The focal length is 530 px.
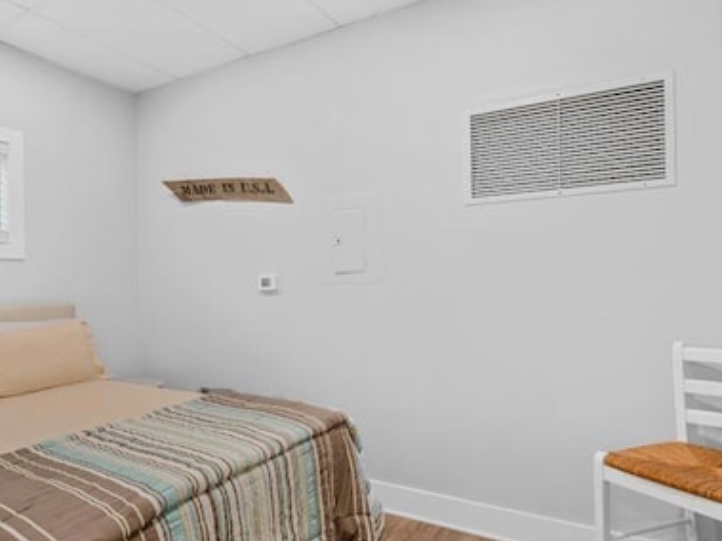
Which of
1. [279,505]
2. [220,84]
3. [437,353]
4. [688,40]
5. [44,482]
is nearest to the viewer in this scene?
[44,482]

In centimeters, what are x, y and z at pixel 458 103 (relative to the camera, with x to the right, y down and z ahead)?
(44, -79, 264)

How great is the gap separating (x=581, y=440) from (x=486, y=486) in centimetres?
49

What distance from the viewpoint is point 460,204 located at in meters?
2.62

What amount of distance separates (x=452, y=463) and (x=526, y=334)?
737 millimetres

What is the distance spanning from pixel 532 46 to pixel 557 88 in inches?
9.1

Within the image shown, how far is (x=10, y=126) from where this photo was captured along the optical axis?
9.22ft

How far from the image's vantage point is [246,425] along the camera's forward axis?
74.1 inches

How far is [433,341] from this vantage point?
2.67 m

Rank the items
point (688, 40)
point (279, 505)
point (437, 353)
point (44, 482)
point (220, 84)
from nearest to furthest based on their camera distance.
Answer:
1. point (44, 482)
2. point (279, 505)
3. point (688, 40)
4. point (437, 353)
5. point (220, 84)

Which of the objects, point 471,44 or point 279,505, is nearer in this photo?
point 279,505

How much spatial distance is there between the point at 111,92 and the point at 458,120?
2373 mm

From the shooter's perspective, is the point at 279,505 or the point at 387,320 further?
the point at 387,320

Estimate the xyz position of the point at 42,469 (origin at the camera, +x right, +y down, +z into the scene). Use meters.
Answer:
(-0.92, 0.58, 1.40)

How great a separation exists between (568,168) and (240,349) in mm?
2036

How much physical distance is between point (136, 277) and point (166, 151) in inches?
36.0

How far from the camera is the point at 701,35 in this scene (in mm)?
2224

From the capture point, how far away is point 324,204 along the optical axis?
2.94 m

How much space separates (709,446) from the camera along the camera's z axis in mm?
2180

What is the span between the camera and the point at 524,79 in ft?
8.24

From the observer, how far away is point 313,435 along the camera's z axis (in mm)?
1936

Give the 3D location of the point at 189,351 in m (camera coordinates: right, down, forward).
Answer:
(-1.16, 0.54, 3.38)

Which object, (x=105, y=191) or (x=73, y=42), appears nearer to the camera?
(x=73, y=42)
